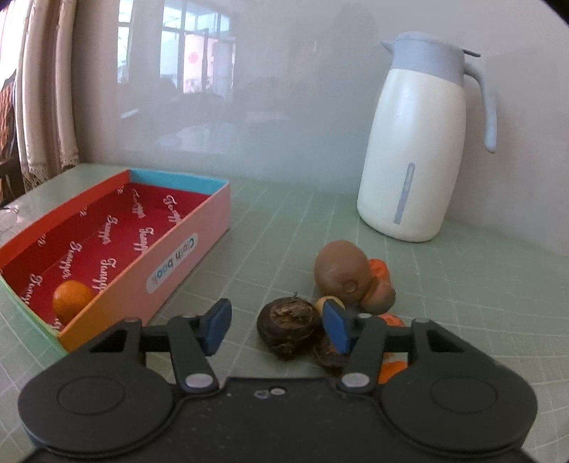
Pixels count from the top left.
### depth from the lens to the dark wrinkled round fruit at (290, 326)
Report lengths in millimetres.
The dark wrinkled round fruit at (290, 326) sits about 168 mm away.

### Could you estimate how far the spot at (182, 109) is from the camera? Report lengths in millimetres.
Maybe 451 mm.

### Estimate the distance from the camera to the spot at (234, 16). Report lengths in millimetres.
Around 333 mm.

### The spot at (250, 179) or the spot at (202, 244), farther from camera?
The spot at (250, 179) is farther.

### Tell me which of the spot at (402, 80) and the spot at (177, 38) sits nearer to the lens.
It looks like the spot at (402, 80) is nearer.

